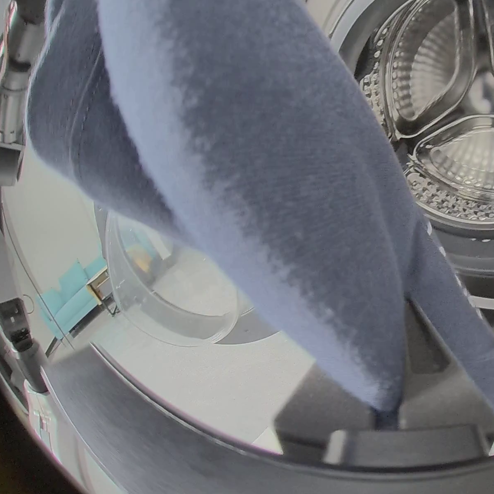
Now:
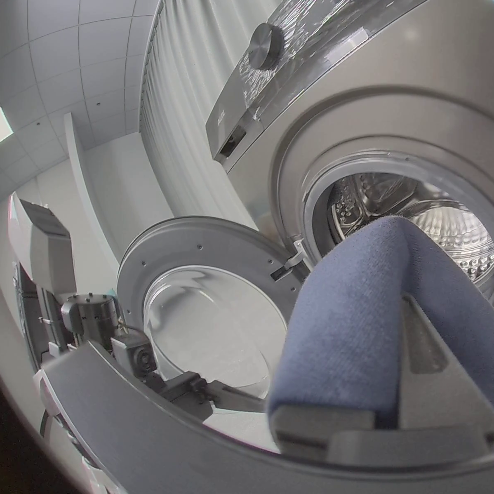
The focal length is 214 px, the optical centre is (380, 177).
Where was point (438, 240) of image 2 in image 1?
[479, 172]
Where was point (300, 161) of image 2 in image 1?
out of view
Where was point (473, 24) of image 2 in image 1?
out of view
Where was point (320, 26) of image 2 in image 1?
out of view
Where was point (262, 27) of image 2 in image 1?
out of view
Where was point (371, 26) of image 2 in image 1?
out of view
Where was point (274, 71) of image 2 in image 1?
out of view
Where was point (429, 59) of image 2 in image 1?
out of view
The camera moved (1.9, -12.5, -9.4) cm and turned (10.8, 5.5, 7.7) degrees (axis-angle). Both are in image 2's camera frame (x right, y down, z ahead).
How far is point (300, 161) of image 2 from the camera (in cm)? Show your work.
In image 1: out of view, so can't triangulate
Depth ≈ 29.5 cm
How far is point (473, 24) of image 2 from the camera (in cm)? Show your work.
In image 1: out of view, so can't triangulate
Depth ≈ 13.9 cm
